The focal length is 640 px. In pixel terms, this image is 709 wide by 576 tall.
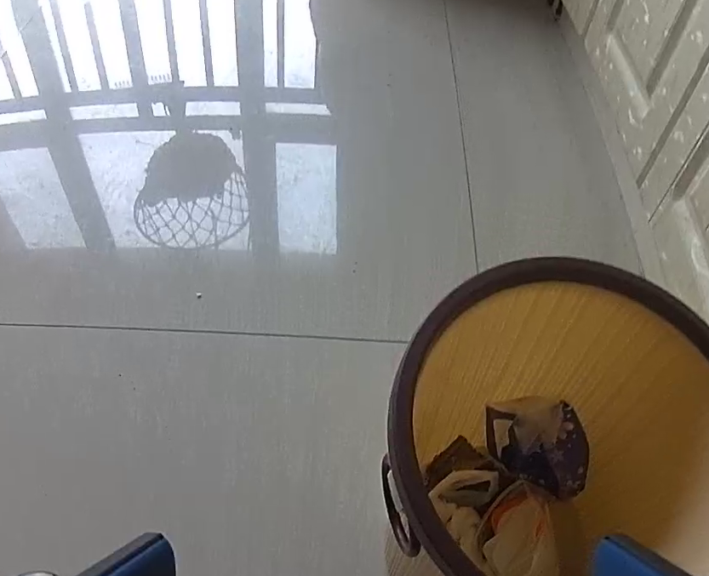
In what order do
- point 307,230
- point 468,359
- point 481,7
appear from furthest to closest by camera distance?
point 481,7 > point 307,230 > point 468,359

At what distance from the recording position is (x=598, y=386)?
0.478 m

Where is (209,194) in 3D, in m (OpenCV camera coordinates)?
(-0.181, -0.121, 0.784)

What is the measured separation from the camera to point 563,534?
515mm

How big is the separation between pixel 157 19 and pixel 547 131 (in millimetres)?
701

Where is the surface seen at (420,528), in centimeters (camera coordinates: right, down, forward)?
(3.3, 11.9, 29.8)

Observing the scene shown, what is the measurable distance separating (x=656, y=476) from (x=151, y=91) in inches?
33.54

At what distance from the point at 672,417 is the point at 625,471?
0.290 ft

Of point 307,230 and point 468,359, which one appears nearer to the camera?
point 468,359

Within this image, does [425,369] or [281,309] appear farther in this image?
[281,309]

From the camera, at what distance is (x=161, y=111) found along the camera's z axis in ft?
2.893

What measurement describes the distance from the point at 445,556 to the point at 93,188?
2.245ft

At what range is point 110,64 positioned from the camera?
95.8 cm

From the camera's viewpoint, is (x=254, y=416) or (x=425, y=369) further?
(x=254, y=416)

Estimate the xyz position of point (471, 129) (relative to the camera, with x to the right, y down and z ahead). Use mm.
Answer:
(165, -233, 895)

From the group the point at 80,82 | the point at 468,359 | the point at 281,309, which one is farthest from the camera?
the point at 80,82

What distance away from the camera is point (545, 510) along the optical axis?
1.641 feet

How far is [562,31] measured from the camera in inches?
43.06

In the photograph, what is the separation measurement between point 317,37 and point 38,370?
69.9 cm

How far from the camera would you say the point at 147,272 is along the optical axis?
27.76 inches

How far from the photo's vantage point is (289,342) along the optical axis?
2.170 ft

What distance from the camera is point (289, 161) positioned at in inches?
32.64

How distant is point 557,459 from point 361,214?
387 millimetres
